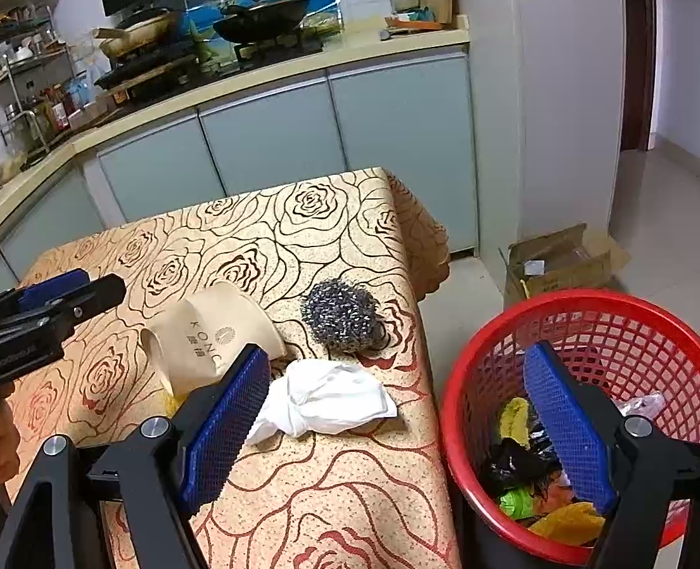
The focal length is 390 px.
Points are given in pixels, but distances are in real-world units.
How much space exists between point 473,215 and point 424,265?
0.70m

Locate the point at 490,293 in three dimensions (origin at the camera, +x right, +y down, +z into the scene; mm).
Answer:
(454, 35, 1216)

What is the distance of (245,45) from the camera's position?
1.07 metres

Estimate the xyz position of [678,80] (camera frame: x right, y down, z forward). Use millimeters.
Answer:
(1710, -1047, 1286)

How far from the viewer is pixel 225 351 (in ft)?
0.81

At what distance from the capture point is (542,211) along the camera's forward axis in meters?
0.91

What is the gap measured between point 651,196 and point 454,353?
4.083 feet

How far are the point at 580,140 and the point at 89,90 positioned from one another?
1.69 metres

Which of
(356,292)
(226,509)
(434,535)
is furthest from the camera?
(356,292)

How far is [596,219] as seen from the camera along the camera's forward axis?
37.13 inches

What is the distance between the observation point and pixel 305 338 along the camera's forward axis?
11.76 inches

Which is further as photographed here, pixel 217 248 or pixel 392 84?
pixel 392 84

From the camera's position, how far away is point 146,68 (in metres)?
0.92

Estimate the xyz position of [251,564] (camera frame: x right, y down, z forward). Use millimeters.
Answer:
(-60, 157, 173)

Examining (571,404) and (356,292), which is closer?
(571,404)

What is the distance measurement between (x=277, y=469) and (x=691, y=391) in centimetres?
29.8

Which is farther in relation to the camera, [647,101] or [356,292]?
[647,101]

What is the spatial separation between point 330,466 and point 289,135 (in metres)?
0.94

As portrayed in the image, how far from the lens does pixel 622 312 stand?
0.25 metres

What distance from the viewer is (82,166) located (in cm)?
95.9

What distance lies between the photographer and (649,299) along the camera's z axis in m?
0.99

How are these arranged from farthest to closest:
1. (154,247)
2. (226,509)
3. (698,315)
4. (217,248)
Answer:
(698,315)
(154,247)
(217,248)
(226,509)

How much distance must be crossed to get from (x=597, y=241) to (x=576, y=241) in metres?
0.06
